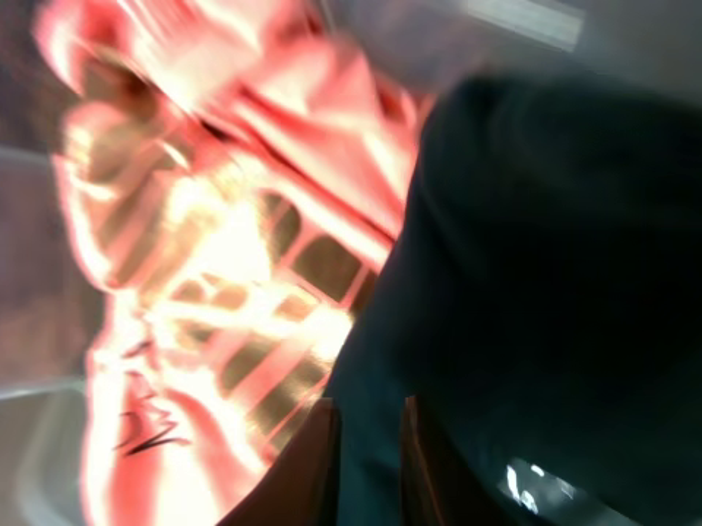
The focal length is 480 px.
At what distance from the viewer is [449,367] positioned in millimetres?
145

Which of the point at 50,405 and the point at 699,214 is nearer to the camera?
the point at 699,214

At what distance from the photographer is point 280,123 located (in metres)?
0.148

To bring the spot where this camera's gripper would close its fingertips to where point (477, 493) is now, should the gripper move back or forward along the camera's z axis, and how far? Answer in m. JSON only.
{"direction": "back", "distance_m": 0.036}

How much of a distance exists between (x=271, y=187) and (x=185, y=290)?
0.044 metres

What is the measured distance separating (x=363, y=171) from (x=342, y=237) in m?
0.022

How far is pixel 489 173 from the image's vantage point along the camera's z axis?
0.481ft

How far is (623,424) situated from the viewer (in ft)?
0.472

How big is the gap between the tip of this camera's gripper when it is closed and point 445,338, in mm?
57

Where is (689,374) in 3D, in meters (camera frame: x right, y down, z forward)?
(0.107, 0.035, 0.145)

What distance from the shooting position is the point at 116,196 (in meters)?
0.159

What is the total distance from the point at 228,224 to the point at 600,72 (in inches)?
5.07

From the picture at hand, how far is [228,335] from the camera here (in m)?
0.157

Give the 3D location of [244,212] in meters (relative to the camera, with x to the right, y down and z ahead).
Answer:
(-0.034, -0.016, 0.154)

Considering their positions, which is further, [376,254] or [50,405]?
[50,405]

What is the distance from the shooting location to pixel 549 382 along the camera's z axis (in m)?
0.145

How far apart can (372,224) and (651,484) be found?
12.2 centimetres

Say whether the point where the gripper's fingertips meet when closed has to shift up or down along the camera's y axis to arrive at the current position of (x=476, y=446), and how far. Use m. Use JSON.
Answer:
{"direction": "down", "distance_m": 0.022}

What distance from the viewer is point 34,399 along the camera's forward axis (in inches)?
9.31

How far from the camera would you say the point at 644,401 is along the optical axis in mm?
144

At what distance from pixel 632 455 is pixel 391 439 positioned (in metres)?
0.077

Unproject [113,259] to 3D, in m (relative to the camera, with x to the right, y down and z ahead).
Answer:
(-0.078, -0.001, 0.159)

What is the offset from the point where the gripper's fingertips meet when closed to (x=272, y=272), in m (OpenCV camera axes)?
(-0.029, -0.031, 0.060)

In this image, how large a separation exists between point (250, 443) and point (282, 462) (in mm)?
92
